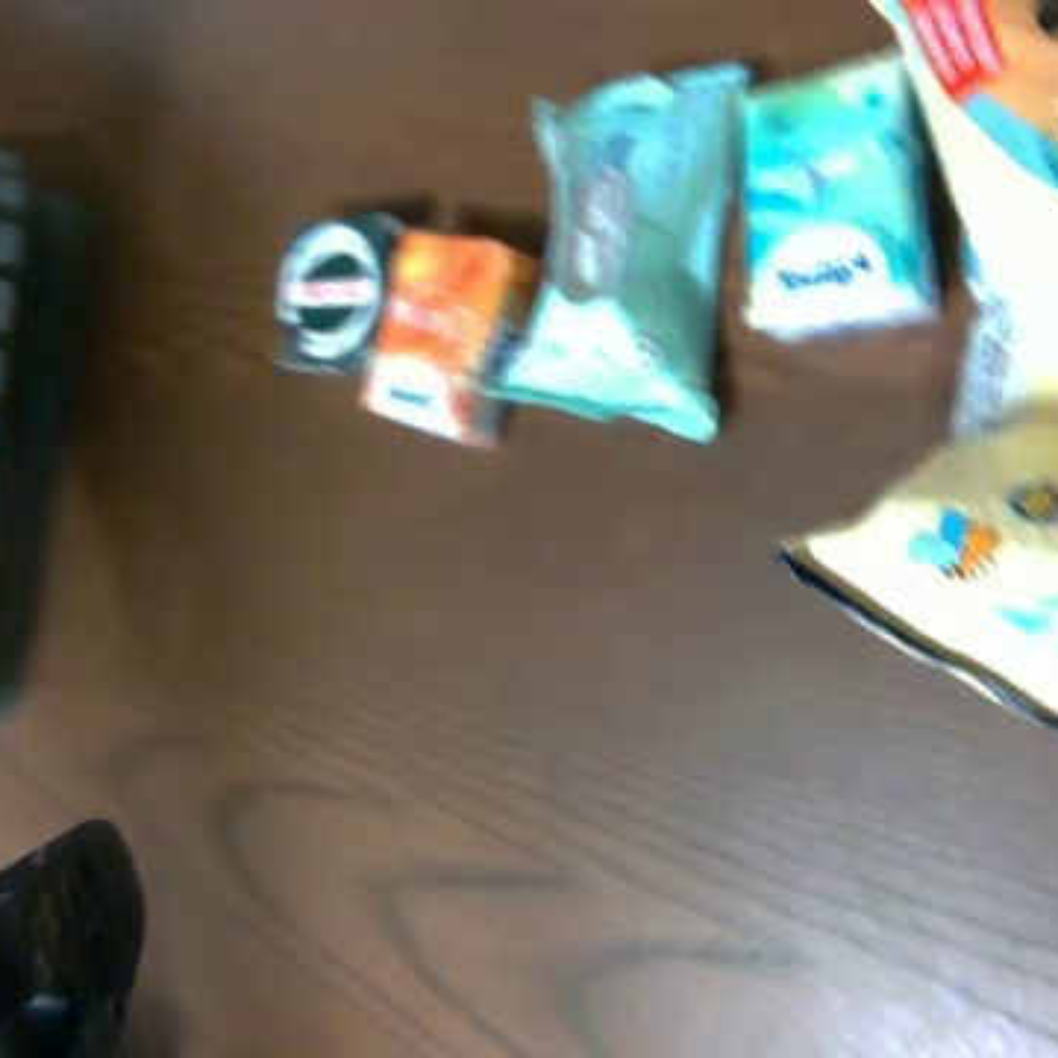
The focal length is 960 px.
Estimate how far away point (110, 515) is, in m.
0.523
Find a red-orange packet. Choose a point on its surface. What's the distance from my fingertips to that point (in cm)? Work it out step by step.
Where the fingertips would meet: pixel (591, 874), depth ~ 9.5 cm
Red-orange packet: pixel (462, 277), depth ~ 34.9 cm
Forward = object depth - fingertip depth = 34.9 - 9.5 = 25.4 cm
Right of the fingertips ~ -4.8 cm
Down from the fingertips ~ -12.5 cm
Total distance = sqrt(forward**2 + right**2 + down**2) = sqrt(25.4**2 + (-4.8)**2 + (-12.5)**2) = 28.7 cm
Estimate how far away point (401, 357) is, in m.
0.361
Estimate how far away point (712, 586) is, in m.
0.320
